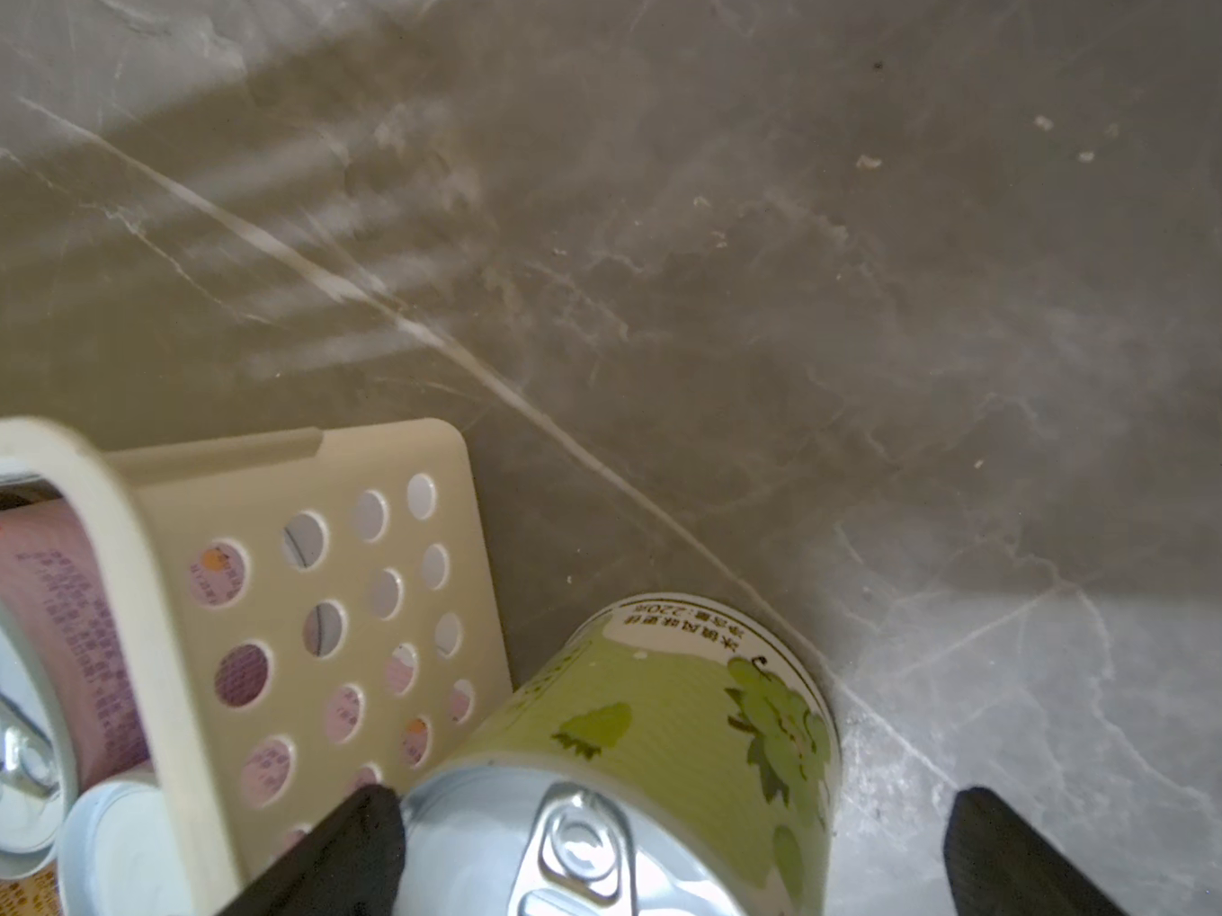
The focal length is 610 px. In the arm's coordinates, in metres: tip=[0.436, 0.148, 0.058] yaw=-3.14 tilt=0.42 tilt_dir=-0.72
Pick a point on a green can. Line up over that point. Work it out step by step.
Green can: pixel (677, 698)
Going straight down, the gripper lands at: (666, 820)
Offset right in the picture ≈ -0.003 m
Offset up in the picture ≈ 0.013 m
Picture right, in the arm's axes = (cos(yaw), sin(yaw)) = (cos(-3.14), sin(-3.14)) = (-1.000, -0.002)
Picture up, in the arm's axes = (-sin(yaw), cos(yaw)) = (0.002, -1.000)
Move = offset right × picture right + offset up × picture up = -0.003 × (-1.000, -0.002) + 0.013 × (0.002, -1.000) = (0.003, -0.013) m
Goal = tip + move = (0.436, 0.148) + (0.003, -0.013) = (0.439, 0.135) m
Length of the move = √(0.003² + (-0.013)²) = 0.013 m
Already lined up (within 0.02 m)? 0.013 < 0.02, so yes
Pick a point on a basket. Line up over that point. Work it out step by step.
Basket: pixel (305, 584)
Going straight down, the gripper lands at: (666, 820)
Offset right in the picture ≈ -0.055 m
Offset up in the picture ≈ 0.034 m
Picture right, in the arm's axes = (cos(yaw), sin(yaw)) = (cos(-3.14), sin(-3.14)) = (-1.000, -0.002)
Picture up, in the arm's axes = (-sin(yaw), cos(yaw)) = (0.002, -1.000)
Move = offset right × picture right + offset up × picture up = -0.055 × (-1.000, -0.002) + 0.034 × (0.002, -1.000) = (0.055, -0.034) m
Goal = tip + move = (0.436, 0.148) + (0.055, -0.034) = (0.491, 0.114) m
Length of the move = √(0.055² + (-0.034)²) = 0.065 m
Already lined up (within 0.02 m)? 0.065 ≥ 0.02, so no
